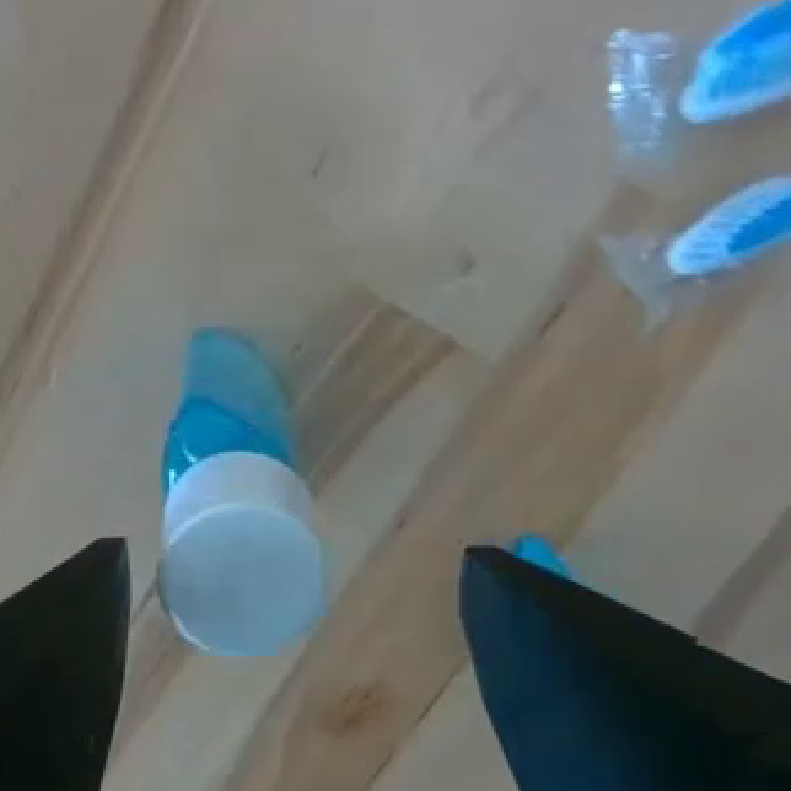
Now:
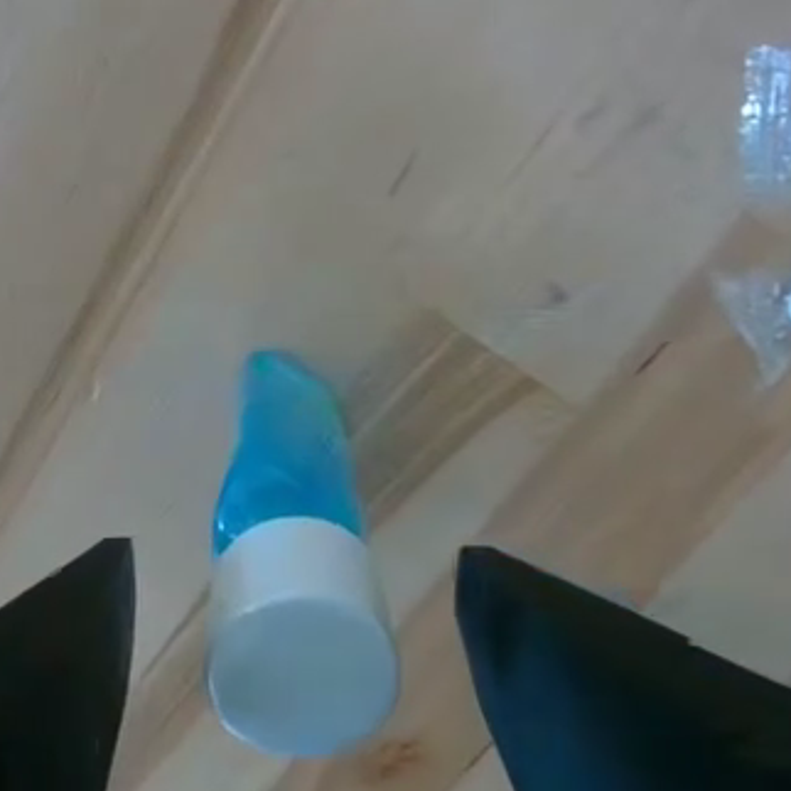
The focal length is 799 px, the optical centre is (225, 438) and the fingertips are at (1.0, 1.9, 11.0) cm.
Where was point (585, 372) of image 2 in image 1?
[497, 330]
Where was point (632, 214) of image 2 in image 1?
[524, 186]
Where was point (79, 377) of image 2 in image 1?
[36, 365]
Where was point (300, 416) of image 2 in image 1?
[241, 380]
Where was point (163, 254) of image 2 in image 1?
[107, 246]
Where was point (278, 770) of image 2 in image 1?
[250, 727]
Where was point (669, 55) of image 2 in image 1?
[541, 42]
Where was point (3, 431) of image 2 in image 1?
out of view
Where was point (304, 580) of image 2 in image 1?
[243, 497]
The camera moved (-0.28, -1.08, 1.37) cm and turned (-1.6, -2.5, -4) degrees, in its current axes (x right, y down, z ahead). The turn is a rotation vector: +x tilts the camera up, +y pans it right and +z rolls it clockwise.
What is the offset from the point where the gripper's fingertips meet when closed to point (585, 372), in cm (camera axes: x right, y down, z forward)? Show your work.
In image 1: (497, 330)
Lens distortion: small
Corrected for the turn = (497, 330) rotated by (1.6, 2.5, 4) degrees = (545, 326)
Shift in y = 326 - 372 = -46 px
Pixels from centre = 326 - 438 = -112 px
Depth = (focal length * move down - pixels from centre * move ahead) / shift = (799 * (-1.08) - (-112) * 1.37) / (-46) = (-862.92 - (-153.44)) / (-46) = -709.48 / (-46) = 15.4 cm
Right of the camera = (x - centre x) * depth / focal length = (585 - 225) * 15.4 / 799 = 6.9 cm
Down from the camera = (y - centre y) * depth / focal length = (372 - 438) * 15.4 / 799 = -1.3 cm
Offset = (right, down, depth) - fingertips = (6.9, -1.3, 15.4) - (1.0, 1.9, 11.0) = (5.9, -3.2, 4.4) cm
Between the fingers? no
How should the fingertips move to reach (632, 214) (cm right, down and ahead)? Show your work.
In image 1: (524, 186)
Lens distortion: small
Corrected for the turn = (524, 186) rotated by (1.6, 2.5, 4) degrees = (586, 180)
Shift in x = 586 - 632 = -46 px
Pixels from centre = 586 - 225 = 361 px
Depth = (focal length * move right - pixels from centre * move ahead) / shift = (799 * (-0.28) - 361 * 1.37) / (-46) = (-223.72 - 494.57) / (-46) = -718.29 / (-46) = 15.6 cm
Right of the camera = (x - centre x) * depth / focal length = (632 - 225) * 15.6 / 799 = 7.9 cm
Down from the camera = (y - centre y) * depth / focal length = (214 - 438) * 15.6 / 799 = -4.4 cm
Offset = (right, down, depth) - fingertips = (7.9, -4.4, 15.6) - (1.0, 1.9, 11.0) = (6.9, -6.3, 4.6) cm
Between the fingers? no
